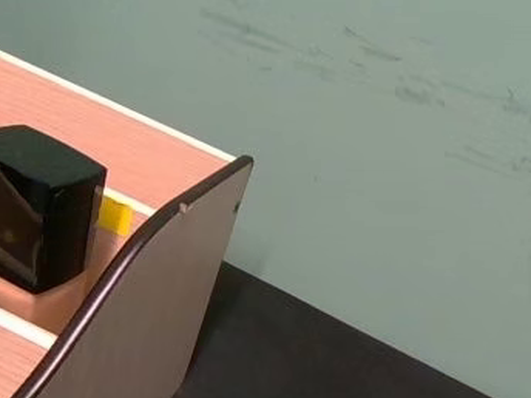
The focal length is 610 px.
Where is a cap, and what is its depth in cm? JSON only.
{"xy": [28, 192], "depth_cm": 17.9}
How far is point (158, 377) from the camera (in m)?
0.276
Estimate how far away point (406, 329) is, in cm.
43.5
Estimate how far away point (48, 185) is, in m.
0.176
